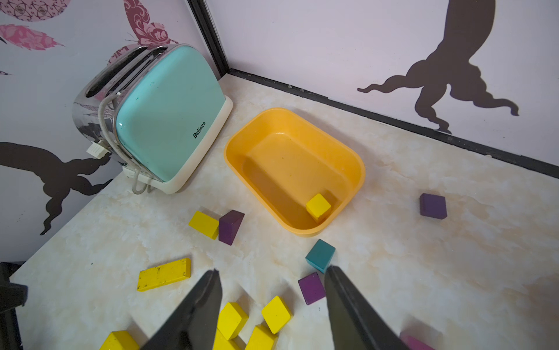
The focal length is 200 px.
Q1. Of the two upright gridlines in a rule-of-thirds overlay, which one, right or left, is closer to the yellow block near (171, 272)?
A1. left

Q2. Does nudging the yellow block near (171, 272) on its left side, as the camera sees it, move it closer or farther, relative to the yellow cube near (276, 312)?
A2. closer

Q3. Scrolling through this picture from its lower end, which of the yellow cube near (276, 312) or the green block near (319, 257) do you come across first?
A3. the yellow cube

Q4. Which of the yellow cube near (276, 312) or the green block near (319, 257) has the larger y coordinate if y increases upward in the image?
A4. the green block

